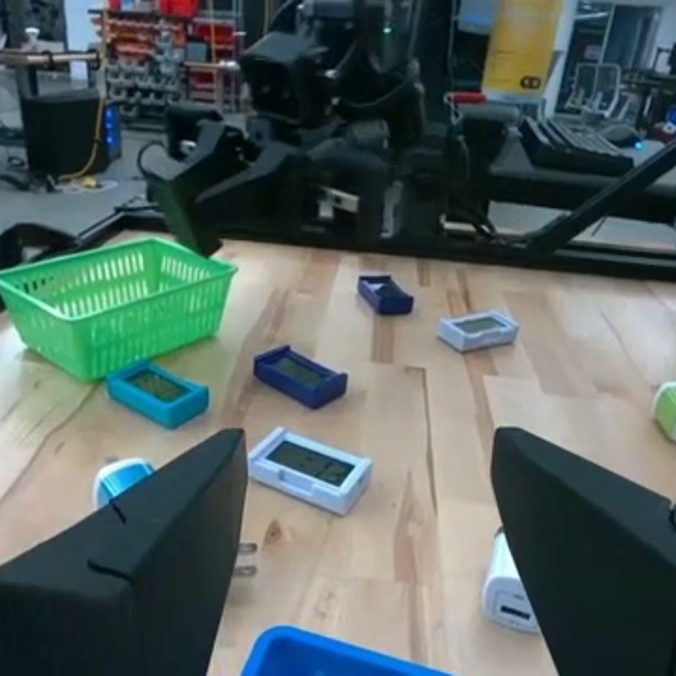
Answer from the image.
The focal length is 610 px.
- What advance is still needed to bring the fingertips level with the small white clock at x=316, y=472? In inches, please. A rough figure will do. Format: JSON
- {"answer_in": 8}
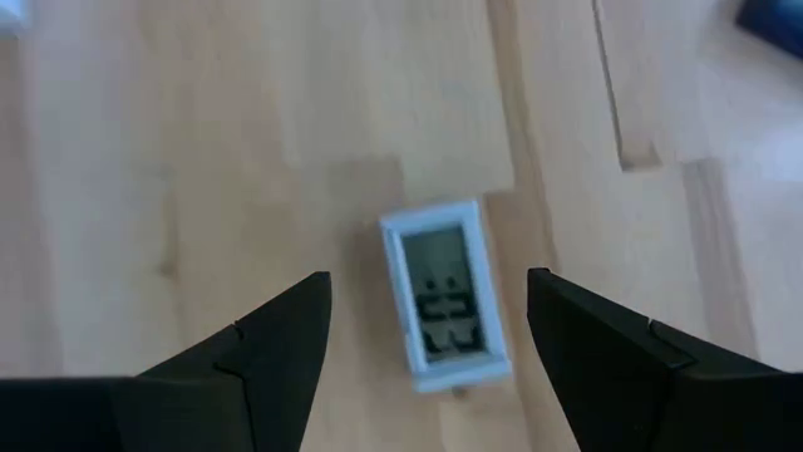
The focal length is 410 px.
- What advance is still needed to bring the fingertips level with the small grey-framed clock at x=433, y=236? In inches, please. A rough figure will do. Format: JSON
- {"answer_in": 2}
